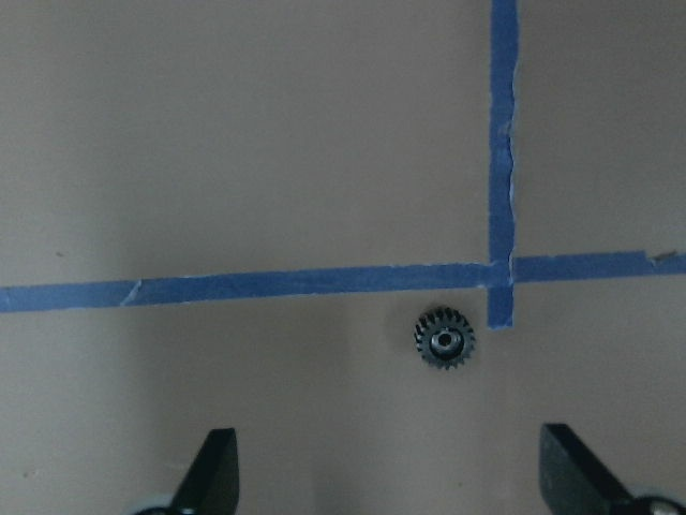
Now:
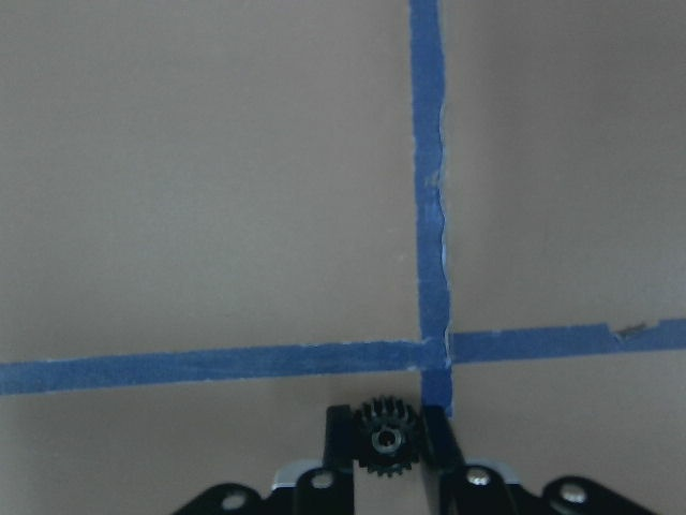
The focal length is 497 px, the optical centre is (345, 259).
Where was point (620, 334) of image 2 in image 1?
[654, 259]
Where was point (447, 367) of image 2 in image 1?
[510, 285]
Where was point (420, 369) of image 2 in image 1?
[487, 287]
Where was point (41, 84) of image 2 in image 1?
[183, 46]
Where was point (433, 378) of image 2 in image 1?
[498, 294]
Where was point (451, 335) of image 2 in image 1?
[514, 259]
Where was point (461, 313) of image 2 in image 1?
[523, 241]
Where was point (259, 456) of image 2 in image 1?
[354, 357]
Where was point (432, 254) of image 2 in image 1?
[501, 192]
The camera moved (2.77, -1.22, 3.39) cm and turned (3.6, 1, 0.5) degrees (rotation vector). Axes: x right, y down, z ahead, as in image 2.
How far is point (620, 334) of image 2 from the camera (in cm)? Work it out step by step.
In image 1: (654, 259)
Lens distortion: small
Corrected for the turn = (654, 259) rotated by (-3.6, -1, -0.5) degrees = (643, 287)
Shift in y = 287 - 334 = -47 px
Pixels from centre = 287 - 259 = 28 px
Depth = (focal length · move down - pixels from centre · move ahead) / shift = (497 · (-1.22) - 28 · 3.39) / (-47) = (-606.34 - 94.92) / (-47) = -701.26 / (-47) = 14.9 cm
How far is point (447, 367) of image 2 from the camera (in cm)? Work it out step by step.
In image 1: (510, 285)
Lens distortion: small
Corrected for the turn = (510, 285) rotated by (-3.6, -1, -0.5) degrees = (502, 315)
Shift in x = 502 - 447 = 55 px
Pixels from centre = 502 - 345 = 157 px
Depth = (focal length · move right - pixels from centre · move ahead) / shift = (497 · 2.77 - 157 · 3.39) / 55 = (1376.69 - 532.23) / 55 = 844.46 / 55 = 15.4 cm
